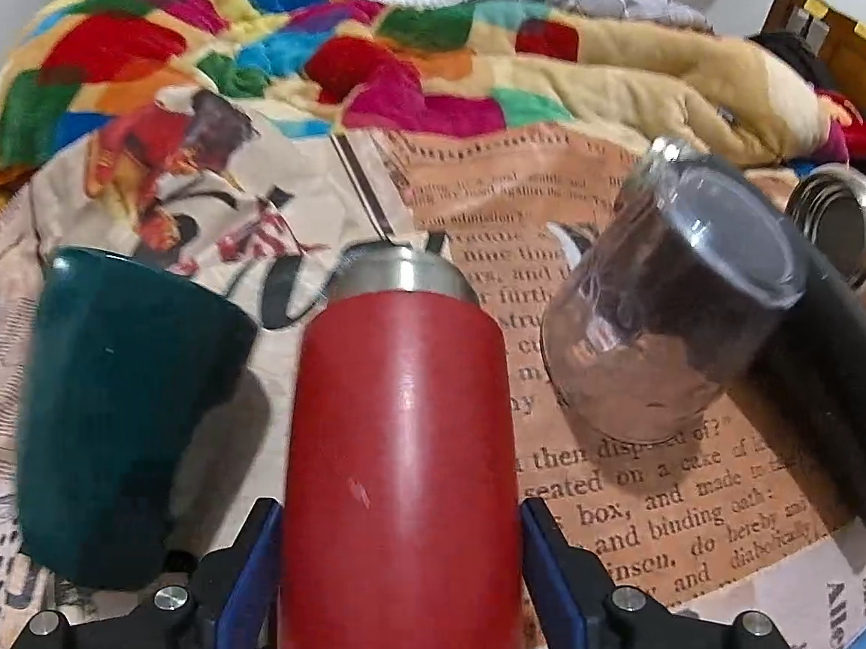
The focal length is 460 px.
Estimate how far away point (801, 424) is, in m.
0.154
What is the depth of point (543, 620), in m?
0.088
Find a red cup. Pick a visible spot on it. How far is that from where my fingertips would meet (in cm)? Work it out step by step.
Where the fingertips would meet: pixel (403, 512), depth ≈ 13.1 cm
Red cup: pixel (401, 502), depth ≈ 9.3 cm
Forward = object depth - fingertip depth = 9.3 - 13.1 = -3.8 cm
Right of the fingertips ≈ 0.0 cm
Down from the fingertips ≈ -1.2 cm
Total distance = √(forward² + right² + down²) = √((-3.8)² + 0.0² + (-1.2)²) = 4.0 cm
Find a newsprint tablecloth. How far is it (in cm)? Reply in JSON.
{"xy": [666, 509], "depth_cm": 14.8}
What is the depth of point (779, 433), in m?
0.162
